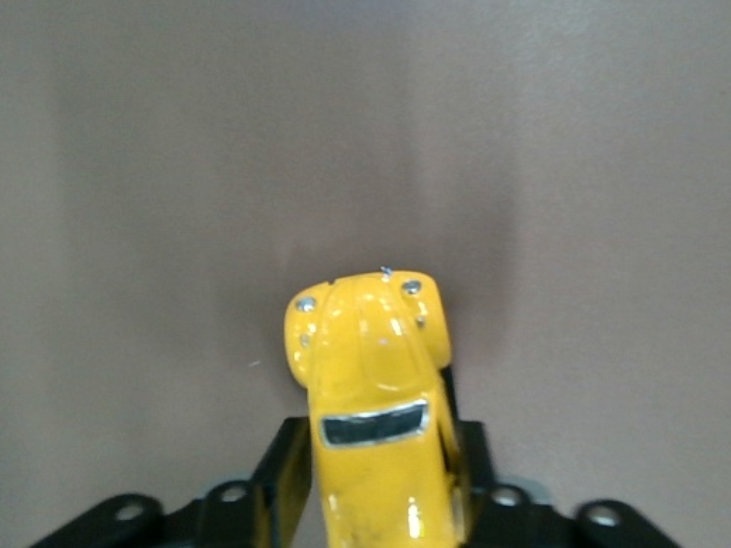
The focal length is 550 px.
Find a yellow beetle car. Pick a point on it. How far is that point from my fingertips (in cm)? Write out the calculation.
Where the fingertips would meet: at (385, 450), depth ≈ 16.4 cm
Yellow beetle car: at (375, 419), depth ≈ 14.7 cm
Forward = object depth - fingertip depth = 14.7 - 16.4 = -1.7 cm
Right of the fingertips ≈ -0.2 cm
Down from the fingertips ≈ -1.5 cm
Total distance = √(forward² + right² + down²) = √((-1.7)² + (-0.2)² + (-1.5)²) = 2.3 cm
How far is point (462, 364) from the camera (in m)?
0.176
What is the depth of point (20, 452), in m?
0.180
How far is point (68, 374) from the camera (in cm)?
17.7
